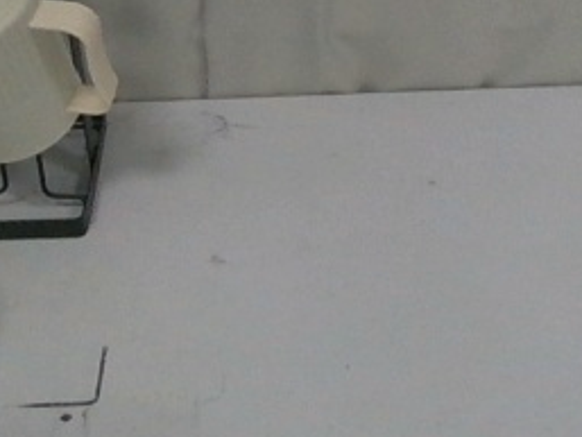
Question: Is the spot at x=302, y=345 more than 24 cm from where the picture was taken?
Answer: Yes

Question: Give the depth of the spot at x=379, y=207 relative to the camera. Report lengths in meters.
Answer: 0.544 m

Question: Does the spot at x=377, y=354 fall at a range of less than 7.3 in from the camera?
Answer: No

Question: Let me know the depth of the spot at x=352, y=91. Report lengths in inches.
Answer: 25.5 in

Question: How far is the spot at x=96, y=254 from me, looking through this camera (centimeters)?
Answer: 50.7 cm

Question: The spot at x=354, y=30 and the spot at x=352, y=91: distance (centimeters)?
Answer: 5.6 cm

